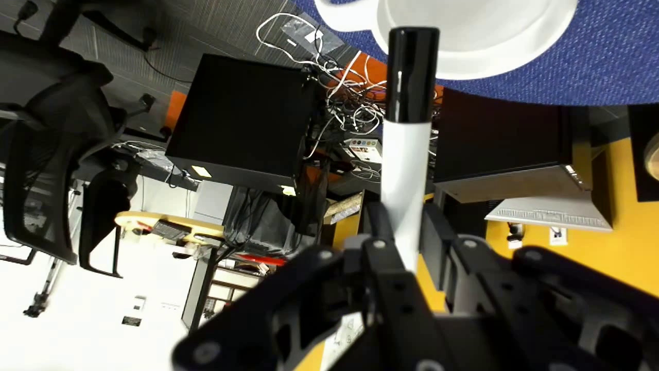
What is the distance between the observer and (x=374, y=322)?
0.309ft

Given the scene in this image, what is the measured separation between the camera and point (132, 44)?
1513 millimetres

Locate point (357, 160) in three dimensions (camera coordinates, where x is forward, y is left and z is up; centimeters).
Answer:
(249.1, -16.0, 16.8)

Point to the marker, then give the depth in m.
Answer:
[407,159], 0.148 m

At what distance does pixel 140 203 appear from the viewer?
3419mm

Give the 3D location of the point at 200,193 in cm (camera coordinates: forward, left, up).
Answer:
(341.9, 119.9, -6.7)

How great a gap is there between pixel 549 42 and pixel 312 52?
1448 millimetres

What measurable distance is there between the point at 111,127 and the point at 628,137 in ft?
6.63

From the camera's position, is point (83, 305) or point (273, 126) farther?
point (83, 305)

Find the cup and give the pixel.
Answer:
(479, 62)

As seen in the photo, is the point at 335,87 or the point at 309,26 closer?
the point at 309,26

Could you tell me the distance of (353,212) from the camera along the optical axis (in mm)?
3376

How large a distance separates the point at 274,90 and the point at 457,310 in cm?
158.9

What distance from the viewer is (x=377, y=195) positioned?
10.316ft

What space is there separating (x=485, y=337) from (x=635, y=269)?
1.73m

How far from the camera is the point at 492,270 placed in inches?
4.21

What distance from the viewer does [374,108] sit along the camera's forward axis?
1.79 meters

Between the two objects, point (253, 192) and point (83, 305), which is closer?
point (253, 192)

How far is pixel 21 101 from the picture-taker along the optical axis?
1145 millimetres
